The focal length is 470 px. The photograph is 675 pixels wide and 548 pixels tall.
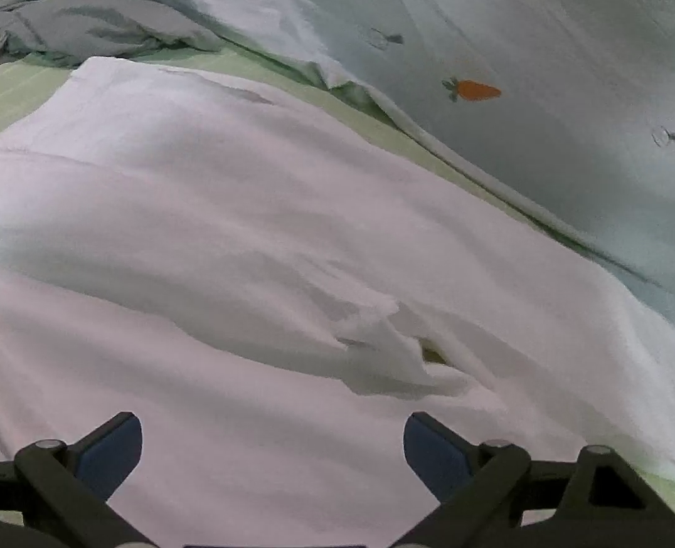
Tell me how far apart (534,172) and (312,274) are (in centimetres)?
42.9

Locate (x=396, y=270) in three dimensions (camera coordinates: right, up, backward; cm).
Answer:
(4.8, 0.3, -38.3)

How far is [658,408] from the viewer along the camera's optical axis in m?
0.511

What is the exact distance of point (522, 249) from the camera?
0.562 metres

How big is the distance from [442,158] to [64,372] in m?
0.535

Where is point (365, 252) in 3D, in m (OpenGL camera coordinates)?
(0.022, 0.017, -0.374)

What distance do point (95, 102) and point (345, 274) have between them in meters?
0.284

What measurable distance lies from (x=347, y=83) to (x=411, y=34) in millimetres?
111

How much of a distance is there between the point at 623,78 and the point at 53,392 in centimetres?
62.1

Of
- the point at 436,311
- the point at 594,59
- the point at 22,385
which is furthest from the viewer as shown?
the point at 594,59

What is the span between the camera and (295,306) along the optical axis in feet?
0.991

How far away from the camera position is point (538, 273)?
0.548m

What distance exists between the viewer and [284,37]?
561 millimetres

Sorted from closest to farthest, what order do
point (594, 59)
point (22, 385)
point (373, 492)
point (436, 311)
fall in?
point (22, 385), point (373, 492), point (436, 311), point (594, 59)

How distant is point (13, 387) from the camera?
0.209 meters

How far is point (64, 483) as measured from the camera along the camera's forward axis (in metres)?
0.069

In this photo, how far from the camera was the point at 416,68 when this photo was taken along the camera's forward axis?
1.862 ft

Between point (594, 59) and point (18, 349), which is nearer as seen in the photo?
point (18, 349)

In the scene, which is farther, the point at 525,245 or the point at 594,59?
the point at 525,245

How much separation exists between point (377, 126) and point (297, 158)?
0.250 meters

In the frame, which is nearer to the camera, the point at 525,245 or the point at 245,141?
the point at 245,141

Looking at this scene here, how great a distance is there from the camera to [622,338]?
0.561 meters

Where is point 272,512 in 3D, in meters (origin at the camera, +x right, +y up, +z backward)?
(-0.035, -0.138, -0.246)
